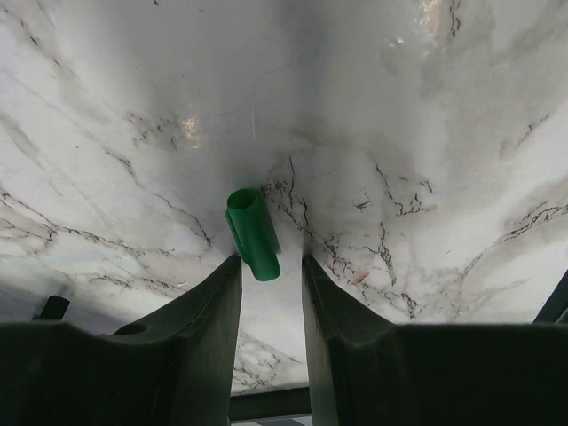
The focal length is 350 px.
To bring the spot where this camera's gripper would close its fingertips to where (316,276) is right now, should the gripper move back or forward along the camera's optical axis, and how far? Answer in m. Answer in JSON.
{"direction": "back", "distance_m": 0.034}

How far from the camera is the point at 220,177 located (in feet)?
0.37

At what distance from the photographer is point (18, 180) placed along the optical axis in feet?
0.38

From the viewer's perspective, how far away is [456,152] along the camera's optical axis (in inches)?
4.14

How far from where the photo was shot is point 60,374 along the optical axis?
36 mm

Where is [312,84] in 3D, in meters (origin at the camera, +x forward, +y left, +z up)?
(0.089, -0.007, 0.034)

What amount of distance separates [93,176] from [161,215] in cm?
2.6

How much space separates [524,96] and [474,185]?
0.106 feet

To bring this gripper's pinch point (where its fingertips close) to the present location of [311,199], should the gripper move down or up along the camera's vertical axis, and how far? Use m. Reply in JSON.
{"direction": "up", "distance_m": 0.025}

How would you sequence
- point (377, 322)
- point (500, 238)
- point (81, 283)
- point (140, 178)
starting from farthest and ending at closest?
point (81, 283) > point (500, 238) > point (140, 178) > point (377, 322)

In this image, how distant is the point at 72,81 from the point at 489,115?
112 mm

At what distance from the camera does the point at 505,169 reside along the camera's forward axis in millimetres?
110

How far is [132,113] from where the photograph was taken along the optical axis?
0.314 feet

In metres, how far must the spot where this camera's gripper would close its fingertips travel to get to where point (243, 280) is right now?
0.02

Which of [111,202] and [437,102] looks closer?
[437,102]

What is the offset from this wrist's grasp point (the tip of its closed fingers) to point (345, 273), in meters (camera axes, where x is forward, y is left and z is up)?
(0.008, -0.033, -0.007)

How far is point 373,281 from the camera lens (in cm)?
16.2

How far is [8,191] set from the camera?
119 mm

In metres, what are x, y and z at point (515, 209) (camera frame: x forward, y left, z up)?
(0.124, -0.082, 0.003)

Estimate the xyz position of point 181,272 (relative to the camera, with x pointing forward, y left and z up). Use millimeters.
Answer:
(157, 47, -25)

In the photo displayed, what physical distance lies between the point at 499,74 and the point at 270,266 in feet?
0.32

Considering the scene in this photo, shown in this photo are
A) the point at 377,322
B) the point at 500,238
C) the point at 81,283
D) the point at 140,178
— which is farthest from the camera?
the point at 81,283

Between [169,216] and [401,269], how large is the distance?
10.1 cm

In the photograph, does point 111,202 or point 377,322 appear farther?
point 111,202

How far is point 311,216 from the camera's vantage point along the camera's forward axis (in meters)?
0.13

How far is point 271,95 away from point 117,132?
47 millimetres
